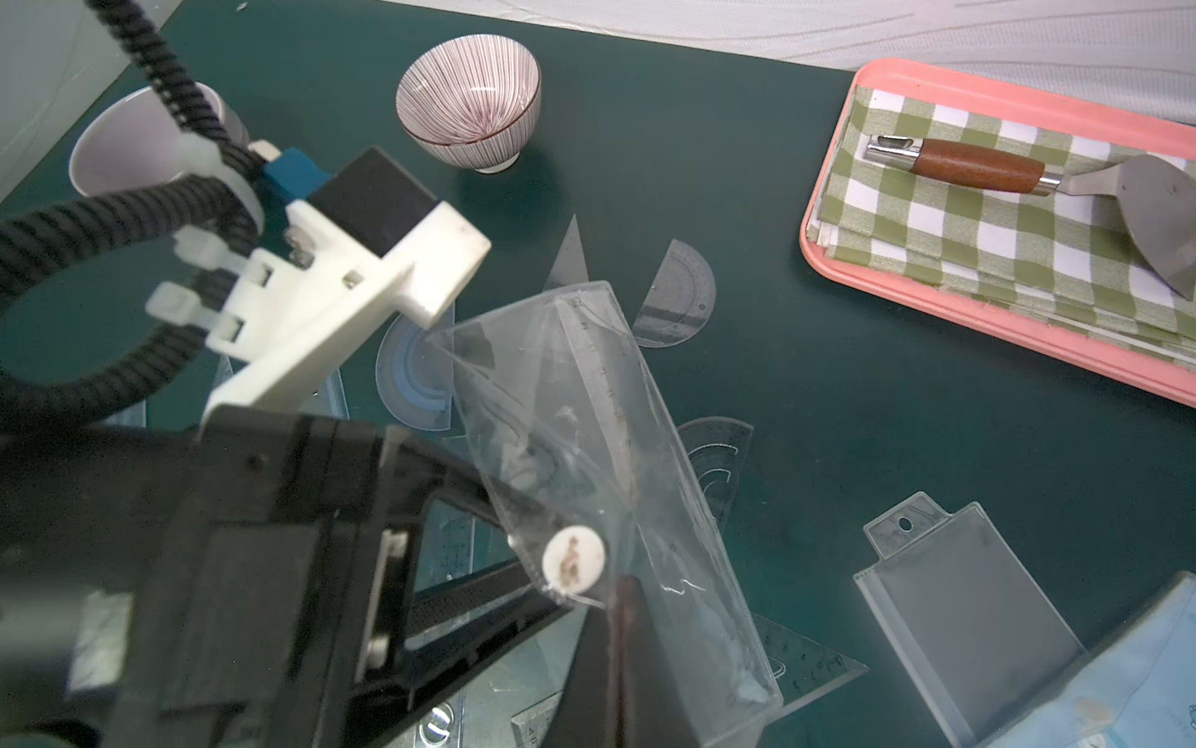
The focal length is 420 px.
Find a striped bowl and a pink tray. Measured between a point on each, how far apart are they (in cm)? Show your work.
Striped bowl: at (467, 100), depth ≈ 36.1 cm
Pink tray: at (978, 95), depth ≈ 34.7 cm
Offset across the image ≈ 42.8 cm
Depth offset = 36.1 - 34.7 = 1.4 cm
Distance = √(offset across the image² + depth offset²) = √(42.8² + 1.4²) = 42.8 cm
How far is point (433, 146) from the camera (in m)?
0.308
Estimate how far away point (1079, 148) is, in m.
0.316
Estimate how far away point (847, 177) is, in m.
0.327
